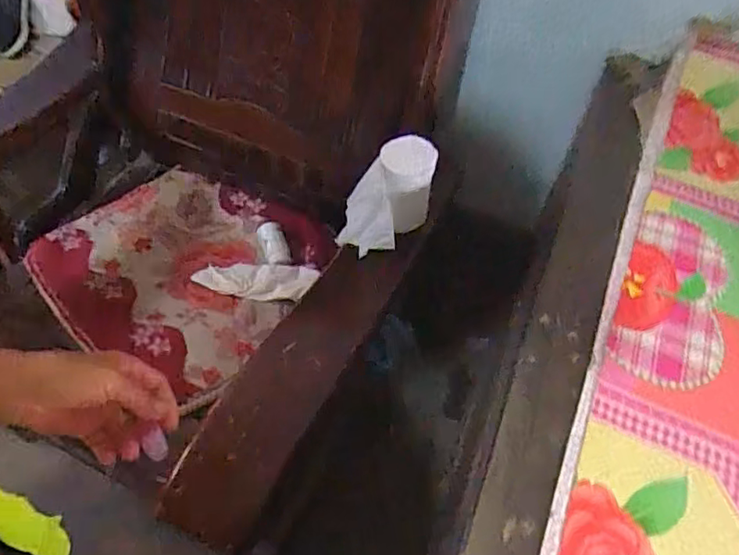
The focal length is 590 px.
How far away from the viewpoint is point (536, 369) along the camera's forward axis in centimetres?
59.2

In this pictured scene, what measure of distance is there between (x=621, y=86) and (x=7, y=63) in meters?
1.148

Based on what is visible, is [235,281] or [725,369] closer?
[725,369]

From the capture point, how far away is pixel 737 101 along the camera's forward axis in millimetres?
827

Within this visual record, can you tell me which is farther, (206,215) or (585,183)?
(206,215)

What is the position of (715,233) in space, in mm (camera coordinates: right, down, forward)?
(418, -53, 714)

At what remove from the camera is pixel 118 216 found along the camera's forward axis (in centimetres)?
119.4

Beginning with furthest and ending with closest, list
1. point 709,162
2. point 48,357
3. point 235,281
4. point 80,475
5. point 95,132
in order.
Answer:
point 95,132, point 235,281, point 709,162, point 80,475, point 48,357

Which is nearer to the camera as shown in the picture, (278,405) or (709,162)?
(278,405)

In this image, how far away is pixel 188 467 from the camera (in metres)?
0.628

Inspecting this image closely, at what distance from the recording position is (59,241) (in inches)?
45.10

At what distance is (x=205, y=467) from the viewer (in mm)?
631

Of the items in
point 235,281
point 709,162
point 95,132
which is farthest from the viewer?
point 95,132

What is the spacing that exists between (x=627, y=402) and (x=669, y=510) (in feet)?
0.336

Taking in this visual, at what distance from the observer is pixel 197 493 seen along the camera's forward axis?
0.624m

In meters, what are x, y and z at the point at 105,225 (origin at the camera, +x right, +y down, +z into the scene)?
(-0.532, -0.105, 1.186)

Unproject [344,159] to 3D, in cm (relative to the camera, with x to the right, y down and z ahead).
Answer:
(-4.9, -22.8, 113.8)

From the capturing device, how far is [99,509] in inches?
23.37

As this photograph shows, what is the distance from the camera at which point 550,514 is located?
20.35 inches

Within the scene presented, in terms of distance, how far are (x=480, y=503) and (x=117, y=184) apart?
110.9cm

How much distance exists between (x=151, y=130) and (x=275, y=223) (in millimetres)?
327

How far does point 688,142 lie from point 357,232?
0.475 metres

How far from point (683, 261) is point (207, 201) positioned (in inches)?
34.64
